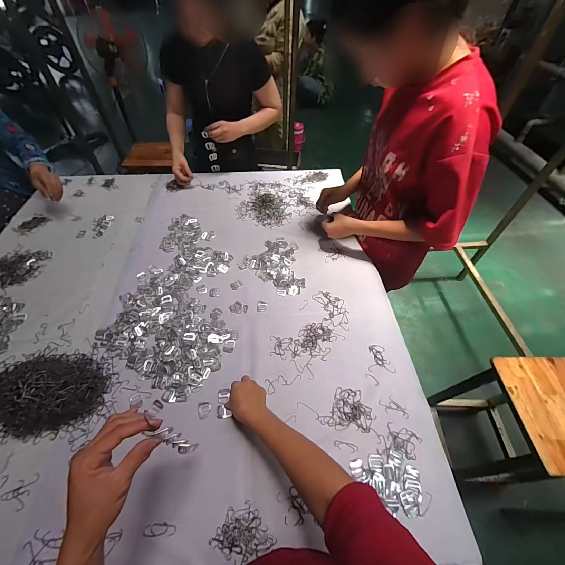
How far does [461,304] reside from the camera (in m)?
1.847

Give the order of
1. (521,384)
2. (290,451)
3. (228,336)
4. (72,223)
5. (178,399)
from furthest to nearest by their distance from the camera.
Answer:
(72,223)
(521,384)
(228,336)
(178,399)
(290,451)

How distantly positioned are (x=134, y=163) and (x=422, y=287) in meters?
2.060

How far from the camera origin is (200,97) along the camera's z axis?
109.4 centimetres

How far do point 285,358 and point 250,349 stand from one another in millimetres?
90

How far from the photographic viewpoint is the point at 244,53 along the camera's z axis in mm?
1074

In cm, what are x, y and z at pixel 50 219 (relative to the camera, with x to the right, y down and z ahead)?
(-86.1, -23.4, 101.9)

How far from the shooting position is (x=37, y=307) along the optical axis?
768 mm

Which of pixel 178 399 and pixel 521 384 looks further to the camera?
pixel 521 384

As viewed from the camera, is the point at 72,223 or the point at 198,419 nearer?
the point at 198,419

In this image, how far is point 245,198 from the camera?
1088mm

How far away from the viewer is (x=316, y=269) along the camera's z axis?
2.796ft

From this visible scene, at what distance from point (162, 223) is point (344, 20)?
0.771 metres

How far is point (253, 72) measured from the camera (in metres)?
1.145

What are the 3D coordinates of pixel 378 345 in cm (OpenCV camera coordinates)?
(24.3, 16.0, 69.5)

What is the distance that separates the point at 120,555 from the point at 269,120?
1341 millimetres

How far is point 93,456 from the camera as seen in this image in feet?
0.902

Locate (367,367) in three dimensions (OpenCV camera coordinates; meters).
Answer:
(0.206, 0.206, 0.663)

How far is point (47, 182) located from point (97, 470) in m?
1.041

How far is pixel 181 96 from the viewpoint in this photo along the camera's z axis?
44.91 inches

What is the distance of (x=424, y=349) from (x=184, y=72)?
167.7 cm

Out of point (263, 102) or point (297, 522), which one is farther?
point (263, 102)

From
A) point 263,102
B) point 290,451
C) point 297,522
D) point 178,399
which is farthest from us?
point 263,102
